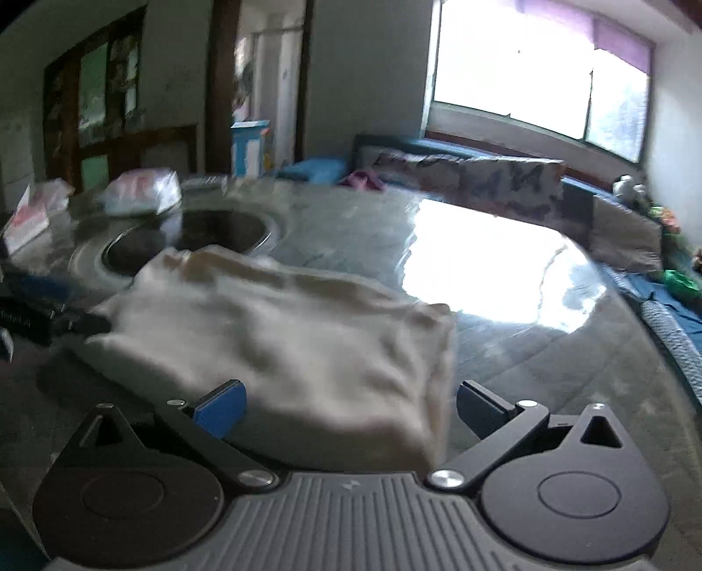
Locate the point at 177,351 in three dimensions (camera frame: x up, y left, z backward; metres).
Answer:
(-0.029, 0.107, -0.180)

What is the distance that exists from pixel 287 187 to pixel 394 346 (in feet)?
1.680

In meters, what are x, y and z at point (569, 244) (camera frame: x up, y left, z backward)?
(0.112, -0.410, -0.505)

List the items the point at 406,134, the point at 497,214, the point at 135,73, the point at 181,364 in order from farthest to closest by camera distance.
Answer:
the point at 135,73, the point at 406,134, the point at 497,214, the point at 181,364

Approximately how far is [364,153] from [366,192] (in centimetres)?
133.4

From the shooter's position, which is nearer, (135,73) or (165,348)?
(165,348)

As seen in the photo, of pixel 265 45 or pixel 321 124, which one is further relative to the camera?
pixel 265 45

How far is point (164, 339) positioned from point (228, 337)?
0.151 feet

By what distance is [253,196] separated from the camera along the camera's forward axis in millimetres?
557

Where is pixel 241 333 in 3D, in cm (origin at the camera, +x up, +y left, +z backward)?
(-1.8, 6.8, -19.7)

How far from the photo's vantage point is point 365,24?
59.07 inches

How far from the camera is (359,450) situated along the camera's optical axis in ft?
0.433

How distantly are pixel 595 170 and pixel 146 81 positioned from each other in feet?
12.856

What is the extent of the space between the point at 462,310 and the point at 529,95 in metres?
2.806

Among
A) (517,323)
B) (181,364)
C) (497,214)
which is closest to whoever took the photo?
(181,364)

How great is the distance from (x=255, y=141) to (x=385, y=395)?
3.607 metres

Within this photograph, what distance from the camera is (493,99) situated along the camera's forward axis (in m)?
2.119

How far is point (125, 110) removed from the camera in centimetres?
227.4

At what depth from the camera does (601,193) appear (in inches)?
60.87

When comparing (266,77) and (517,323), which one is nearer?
(517,323)

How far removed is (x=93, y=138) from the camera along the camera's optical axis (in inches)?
118.45

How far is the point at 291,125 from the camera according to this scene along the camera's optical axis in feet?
13.039

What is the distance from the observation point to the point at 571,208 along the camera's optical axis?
1605 mm
